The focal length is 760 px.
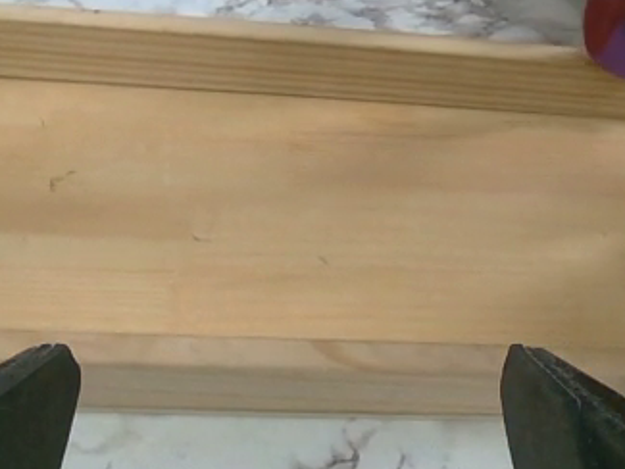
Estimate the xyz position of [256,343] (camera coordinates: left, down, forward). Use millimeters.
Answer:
(25, 50, 342)

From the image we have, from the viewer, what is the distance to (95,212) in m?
0.43

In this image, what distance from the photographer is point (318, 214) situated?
1.478 ft

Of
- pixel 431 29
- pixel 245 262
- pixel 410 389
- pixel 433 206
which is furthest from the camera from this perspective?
pixel 431 29

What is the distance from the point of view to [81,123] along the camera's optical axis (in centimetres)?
47.0

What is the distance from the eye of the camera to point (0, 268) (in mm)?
406

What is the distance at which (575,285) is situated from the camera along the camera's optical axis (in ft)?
1.45

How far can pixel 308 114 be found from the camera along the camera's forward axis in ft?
1.63

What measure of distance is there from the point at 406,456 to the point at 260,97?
25.2 cm

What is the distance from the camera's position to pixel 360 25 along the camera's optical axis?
1.862ft

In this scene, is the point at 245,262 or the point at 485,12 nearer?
the point at 245,262

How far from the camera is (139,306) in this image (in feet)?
1.32

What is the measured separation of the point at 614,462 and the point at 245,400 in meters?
0.28

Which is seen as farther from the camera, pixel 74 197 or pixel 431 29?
pixel 431 29

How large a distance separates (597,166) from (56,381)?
0.44 meters

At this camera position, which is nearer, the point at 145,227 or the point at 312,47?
the point at 145,227

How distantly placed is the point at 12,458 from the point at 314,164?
367 mm

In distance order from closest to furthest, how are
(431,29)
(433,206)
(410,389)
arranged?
(410,389) < (433,206) < (431,29)

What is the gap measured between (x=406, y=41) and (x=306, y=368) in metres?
0.24

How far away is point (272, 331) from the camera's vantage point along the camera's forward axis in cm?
40.2

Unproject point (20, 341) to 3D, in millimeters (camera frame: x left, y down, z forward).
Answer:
(129, 47, 332)

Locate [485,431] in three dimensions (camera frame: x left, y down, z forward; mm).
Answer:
(-90, 102, 384)

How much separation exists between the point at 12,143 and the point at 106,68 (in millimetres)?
76
